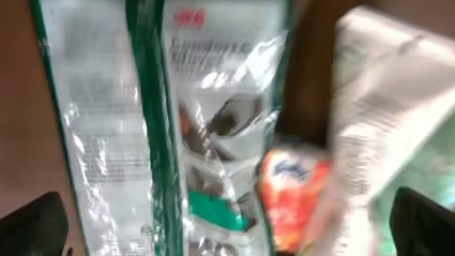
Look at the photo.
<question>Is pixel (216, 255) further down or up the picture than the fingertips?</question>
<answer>down</answer>
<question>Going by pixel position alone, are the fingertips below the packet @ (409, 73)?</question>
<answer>yes</answer>
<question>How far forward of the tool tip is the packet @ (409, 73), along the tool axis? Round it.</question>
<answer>9 centimeters</answer>
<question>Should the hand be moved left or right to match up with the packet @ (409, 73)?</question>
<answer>right</answer>
